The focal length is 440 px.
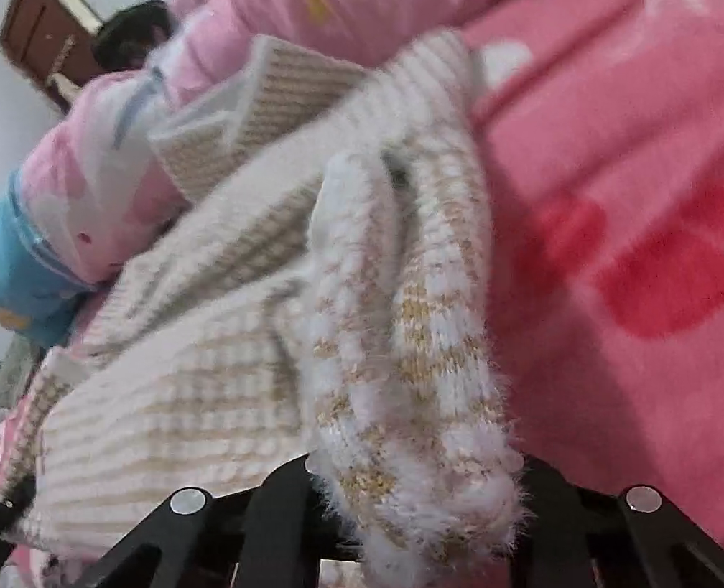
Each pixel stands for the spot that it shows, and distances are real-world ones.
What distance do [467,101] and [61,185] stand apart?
56.2 cm

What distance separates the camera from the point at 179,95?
0.430 meters

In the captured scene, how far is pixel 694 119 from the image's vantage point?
132 mm

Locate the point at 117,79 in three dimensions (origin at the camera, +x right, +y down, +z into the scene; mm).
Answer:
(-338, -277, 475)

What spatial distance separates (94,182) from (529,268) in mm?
563

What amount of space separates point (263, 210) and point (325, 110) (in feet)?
0.509

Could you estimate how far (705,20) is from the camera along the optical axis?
0.151 metres

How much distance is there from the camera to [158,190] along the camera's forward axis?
53.3 centimetres

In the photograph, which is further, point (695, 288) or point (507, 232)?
point (507, 232)

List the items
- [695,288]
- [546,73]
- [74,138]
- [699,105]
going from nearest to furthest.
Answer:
[695,288] < [699,105] < [546,73] < [74,138]

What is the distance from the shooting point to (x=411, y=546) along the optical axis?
6.6 centimetres

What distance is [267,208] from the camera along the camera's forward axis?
9.70 inches

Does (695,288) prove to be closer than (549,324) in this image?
Yes

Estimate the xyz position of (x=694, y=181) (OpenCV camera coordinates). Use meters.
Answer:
(0.119, -0.040, 0.122)

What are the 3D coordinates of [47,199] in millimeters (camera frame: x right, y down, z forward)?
(-475, -130, 527)

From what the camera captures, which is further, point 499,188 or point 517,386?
point 499,188

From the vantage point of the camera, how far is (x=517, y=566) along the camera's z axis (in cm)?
6.0

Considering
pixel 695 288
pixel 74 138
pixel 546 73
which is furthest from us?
pixel 74 138

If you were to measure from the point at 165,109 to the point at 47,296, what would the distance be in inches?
21.00

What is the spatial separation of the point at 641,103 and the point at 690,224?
0.075 meters

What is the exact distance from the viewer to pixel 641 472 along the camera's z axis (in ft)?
0.300

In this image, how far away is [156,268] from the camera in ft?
1.166

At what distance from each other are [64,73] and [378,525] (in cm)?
315.0
